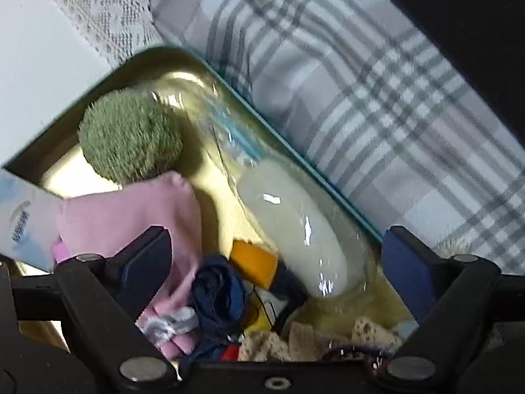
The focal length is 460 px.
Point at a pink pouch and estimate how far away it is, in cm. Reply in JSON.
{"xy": [94, 222], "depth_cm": 23.0}
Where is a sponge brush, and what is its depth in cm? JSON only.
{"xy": [131, 140], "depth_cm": 24.7}
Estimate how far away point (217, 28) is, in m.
0.267
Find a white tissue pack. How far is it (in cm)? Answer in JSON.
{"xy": [6, 214], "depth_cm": 23.5}
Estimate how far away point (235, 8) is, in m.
0.256
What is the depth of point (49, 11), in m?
0.377
